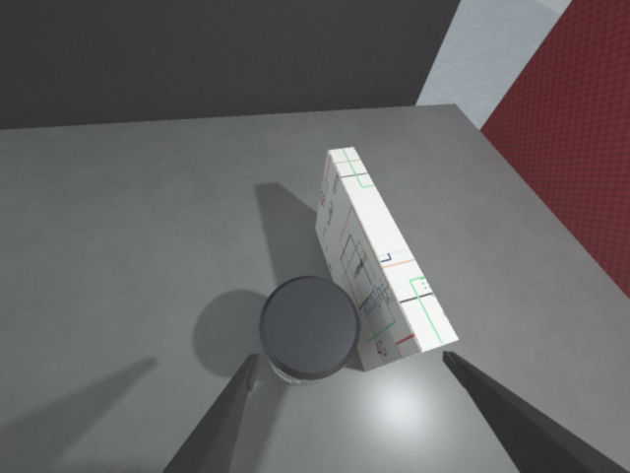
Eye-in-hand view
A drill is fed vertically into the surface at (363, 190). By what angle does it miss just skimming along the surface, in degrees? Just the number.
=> 90
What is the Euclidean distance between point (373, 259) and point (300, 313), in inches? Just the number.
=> 3
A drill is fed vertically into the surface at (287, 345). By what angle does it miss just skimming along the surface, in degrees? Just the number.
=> 90
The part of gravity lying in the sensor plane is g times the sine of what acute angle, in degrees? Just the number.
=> 33
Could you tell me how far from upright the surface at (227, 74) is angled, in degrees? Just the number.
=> 0
